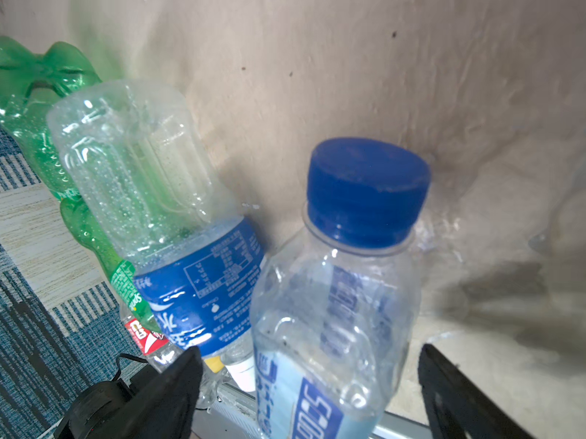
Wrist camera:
[request] If this photo were flipped top to bottom, would the blue cap at (361, 220) appear to the left or right of the green bottle at (24, 81)?
[reply] right
[request] If air were blown at the green bottle at (24, 81) from the photo's middle outward, which way would the green bottle at (24, 81) be pushed, left or right?
[reply] left
[request] Suppose a haze effect is added that grows stronger toward the bottom of the picture; which of the green bottle at (24, 81) or the blue cap at (361, 220) looks hazier?
[reply] the blue cap
[request] Suppose the green bottle at (24, 81) were placed in the blue cap at (361, 220)'s spot. Would it appear larger in the camera image than it does now?
[reply] yes
